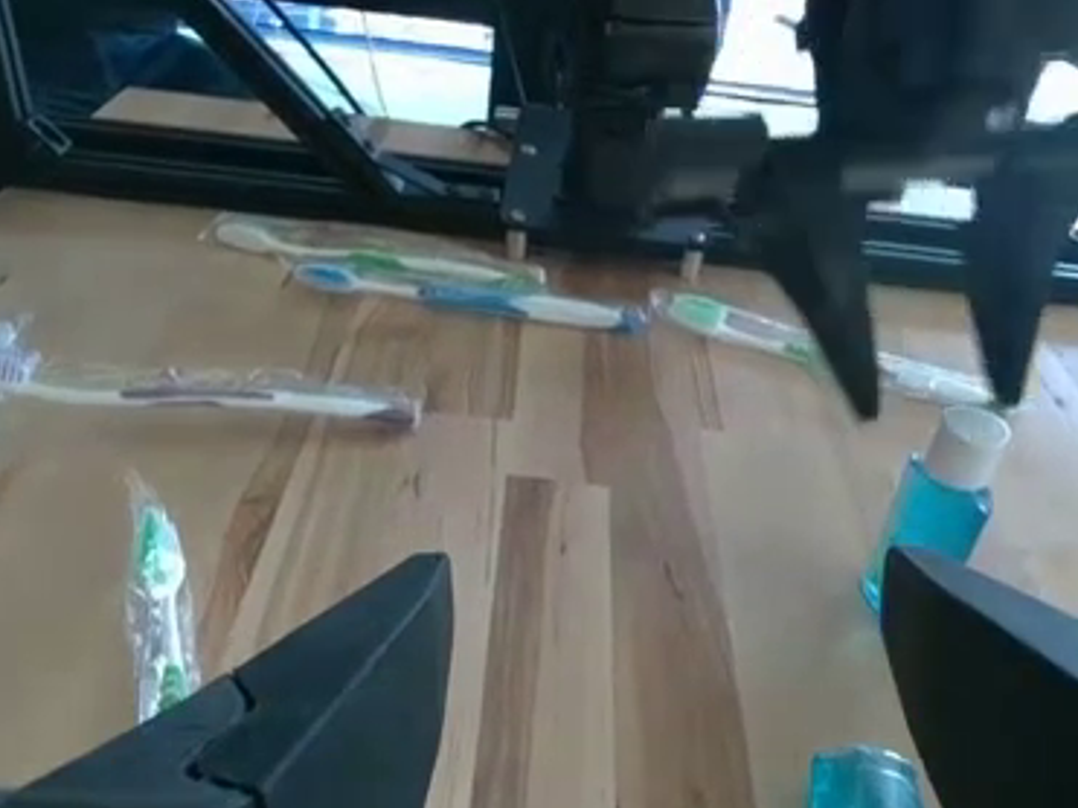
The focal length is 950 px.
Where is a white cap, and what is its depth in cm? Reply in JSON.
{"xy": [971, 437], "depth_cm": 31.7}
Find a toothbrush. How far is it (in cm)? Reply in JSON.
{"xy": [539, 306], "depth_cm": 51.5}
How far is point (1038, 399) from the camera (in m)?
0.513
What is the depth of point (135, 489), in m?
0.368
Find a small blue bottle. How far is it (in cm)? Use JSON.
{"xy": [939, 507], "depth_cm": 33.1}
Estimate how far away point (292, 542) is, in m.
0.359
